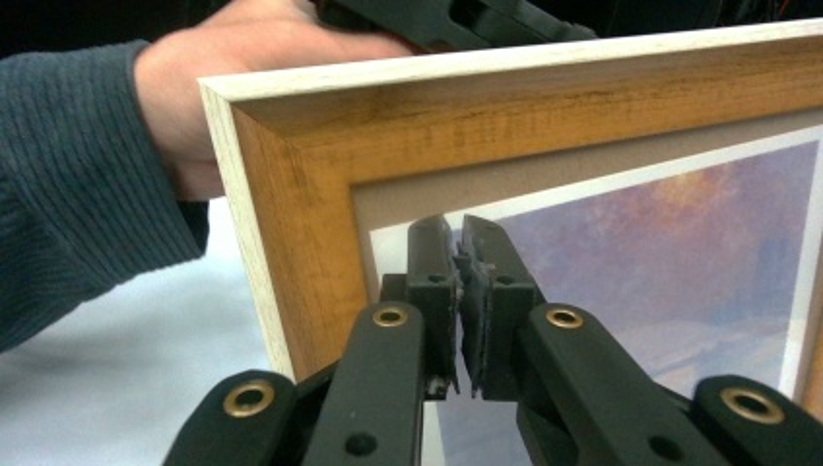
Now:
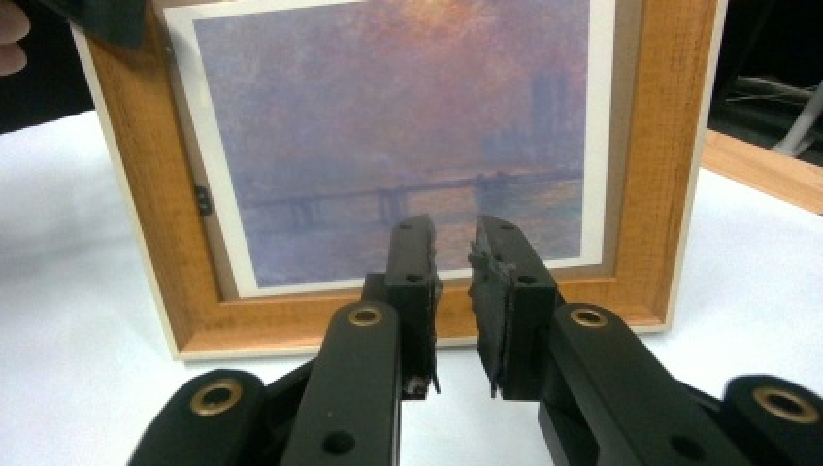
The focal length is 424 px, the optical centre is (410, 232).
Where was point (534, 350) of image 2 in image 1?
on the gripper
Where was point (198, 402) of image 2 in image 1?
on the gripper
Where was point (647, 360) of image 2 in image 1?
on the gripper
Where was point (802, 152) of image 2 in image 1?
out of view
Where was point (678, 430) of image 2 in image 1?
on the gripper
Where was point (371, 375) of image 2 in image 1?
on the gripper
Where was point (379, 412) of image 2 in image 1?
on the gripper
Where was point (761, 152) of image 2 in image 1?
out of view
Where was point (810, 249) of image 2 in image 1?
out of view
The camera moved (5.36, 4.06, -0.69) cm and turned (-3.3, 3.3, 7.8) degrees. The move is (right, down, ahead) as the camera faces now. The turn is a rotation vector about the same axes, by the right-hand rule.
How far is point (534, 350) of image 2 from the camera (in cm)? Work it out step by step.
Same point in image 1: it moves with the camera, so can't triangulate
Estimated depth: about 7.9 cm
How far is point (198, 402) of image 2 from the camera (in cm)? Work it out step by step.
Same point in image 1: it moves with the camera, so can't triangulate
Estimated depth: about 5.6 cm
